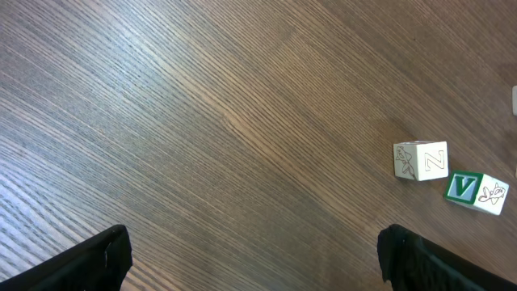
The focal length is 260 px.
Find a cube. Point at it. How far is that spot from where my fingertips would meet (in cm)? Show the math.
Where the fingertips would meet: at (257, 238), depth ~ 9.5 cm
Cube: at (477, 190), depth ~ 22.4 cm
Forward = object depth - fingertip depth = 22.4 - 9.5 = 12.9 cm
Right of the fingertips ~ 18.9 cm
Down from the fingertips ~ 0.5 cm
Straight-line distance = sqrt(forward**2 + right**2 + down**2) = sqrt(12.9**2 + 18.9**2 + 0.5**2) = 22.9 cm
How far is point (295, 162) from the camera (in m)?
0.223
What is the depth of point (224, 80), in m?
0.210
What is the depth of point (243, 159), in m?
0.214
